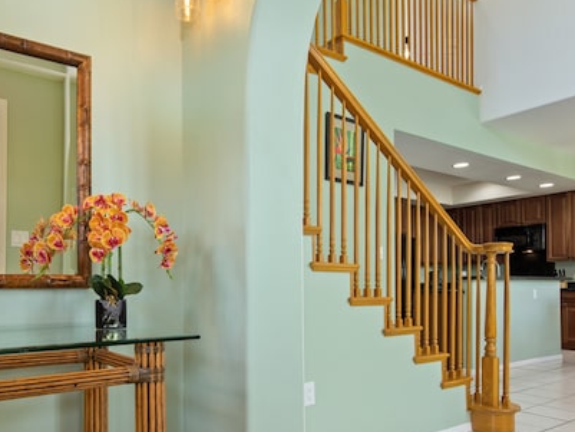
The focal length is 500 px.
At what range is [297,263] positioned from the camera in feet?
6.41

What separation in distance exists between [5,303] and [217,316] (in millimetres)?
777

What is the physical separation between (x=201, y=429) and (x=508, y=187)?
22.4ft

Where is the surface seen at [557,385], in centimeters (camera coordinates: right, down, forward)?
(256, 162, 499)

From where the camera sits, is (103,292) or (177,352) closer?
(103,292)

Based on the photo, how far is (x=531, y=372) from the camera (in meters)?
5.61

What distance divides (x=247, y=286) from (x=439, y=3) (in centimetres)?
461

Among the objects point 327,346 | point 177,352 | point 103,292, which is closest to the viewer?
point 103,292

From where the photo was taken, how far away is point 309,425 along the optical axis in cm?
259

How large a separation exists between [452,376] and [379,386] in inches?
28.7

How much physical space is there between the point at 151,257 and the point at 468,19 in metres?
4.95

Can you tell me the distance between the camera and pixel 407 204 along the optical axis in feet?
10.3

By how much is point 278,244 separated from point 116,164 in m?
0.78

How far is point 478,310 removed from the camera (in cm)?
363

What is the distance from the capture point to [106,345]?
4.43 feet

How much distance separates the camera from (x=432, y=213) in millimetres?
3378

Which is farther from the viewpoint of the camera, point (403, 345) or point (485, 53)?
point (485, 53)

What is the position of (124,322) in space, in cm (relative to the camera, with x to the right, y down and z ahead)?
(-60, 39, 178)

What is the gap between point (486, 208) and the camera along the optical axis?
29.3 feet

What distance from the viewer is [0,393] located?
1212 millimetres

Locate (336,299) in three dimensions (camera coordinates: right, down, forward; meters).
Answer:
(0.26, 0.46, 2.77)

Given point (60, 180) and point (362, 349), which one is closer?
point (60, 180)

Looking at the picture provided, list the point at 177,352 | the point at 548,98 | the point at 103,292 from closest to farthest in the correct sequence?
the point at 103,292
the point at 177,352
the point at 548,98
